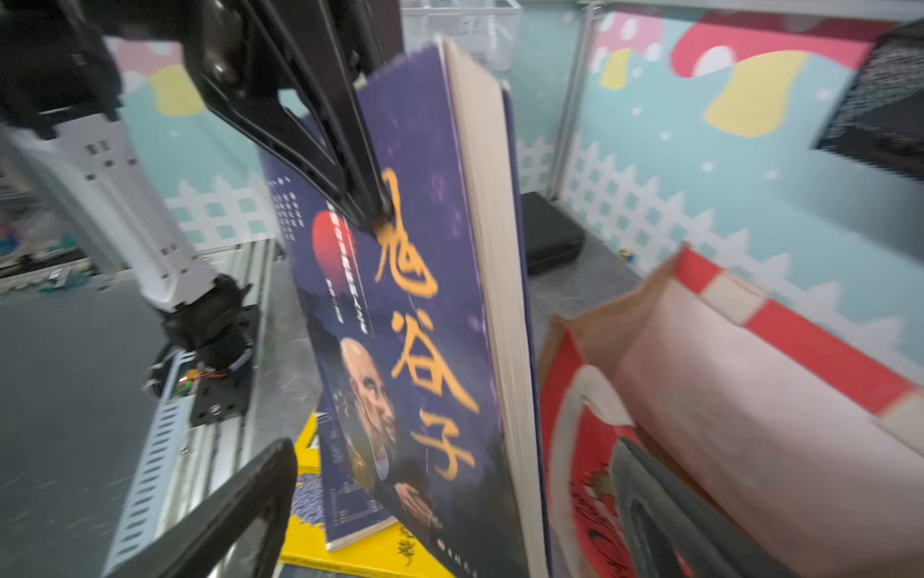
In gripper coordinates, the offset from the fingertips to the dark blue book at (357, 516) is 3.8 inches left, 9.6 inches down and 4.8 inches forward.
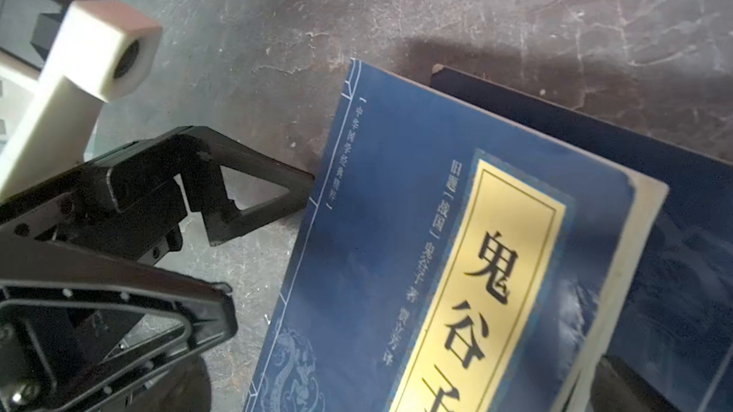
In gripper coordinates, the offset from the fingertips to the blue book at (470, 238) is 0.8 inches right, 0.6 inches up and 1.4 inches forward.
